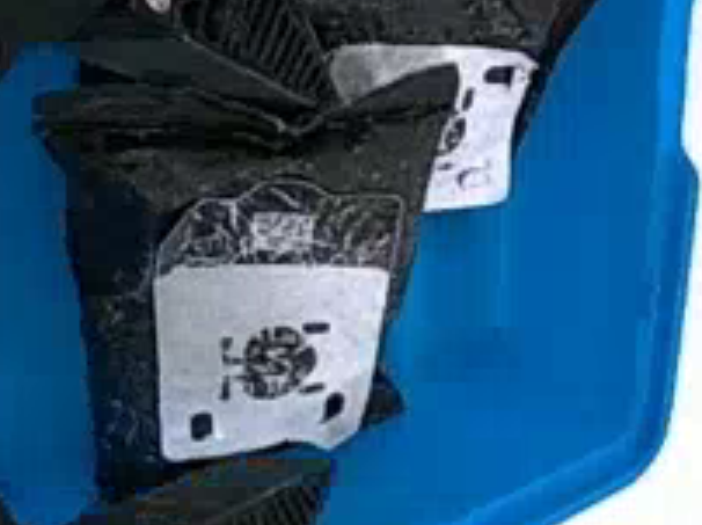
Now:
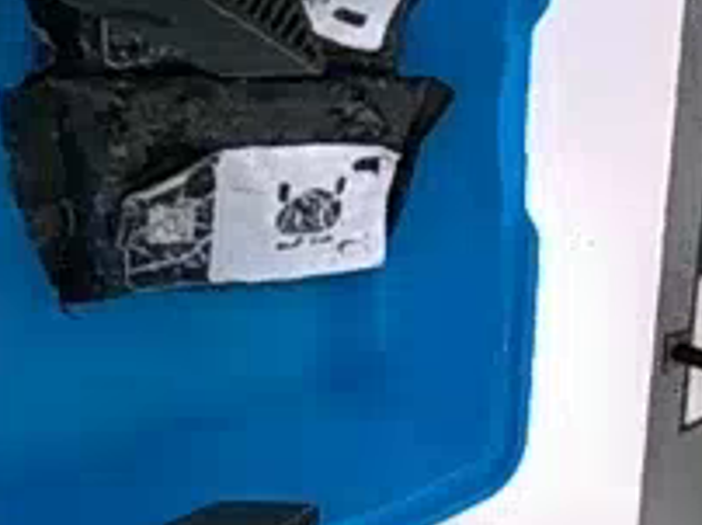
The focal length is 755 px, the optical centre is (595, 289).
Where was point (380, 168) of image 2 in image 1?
[513, 80]
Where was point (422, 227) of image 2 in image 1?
[551, 162]
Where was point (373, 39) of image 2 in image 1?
out of view
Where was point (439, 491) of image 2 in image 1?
[574, 476]
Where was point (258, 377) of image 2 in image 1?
hidden
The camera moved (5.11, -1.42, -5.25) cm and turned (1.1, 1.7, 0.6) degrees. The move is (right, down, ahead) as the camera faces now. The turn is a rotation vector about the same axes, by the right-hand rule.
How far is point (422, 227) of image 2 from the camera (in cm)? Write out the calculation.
Match in image 1: (551, 162)
Lens distortion: small
Corrected for the turn = (551, 162) rotated by (-1.1, -1.7, -0.6) degrees = (527, 177)
Disparity in x = 527 - 422 = 105 px
Pixels from centre = 527 - 595 = -68 px
Depth = (focal length * move right - pixels from centre * move ahead) / disparity = (755 * 5.11 - (-68) * (-5.25)) / 105 = (3858.05 - 357) / 105 = 3501.05 / 105 = 33.3 cm
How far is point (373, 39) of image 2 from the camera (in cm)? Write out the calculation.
Match in image 1: out of view, so can't triangulate
Estimated depth: about 26.0 cm
